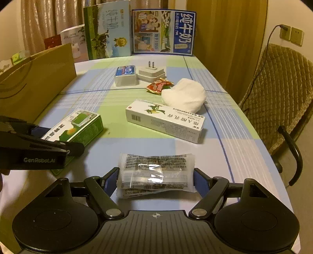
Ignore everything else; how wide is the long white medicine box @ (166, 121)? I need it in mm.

44

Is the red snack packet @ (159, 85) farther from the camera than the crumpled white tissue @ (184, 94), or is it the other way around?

red snack packet

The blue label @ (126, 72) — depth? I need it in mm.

353

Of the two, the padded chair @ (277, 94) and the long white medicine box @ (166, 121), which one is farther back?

padded chair

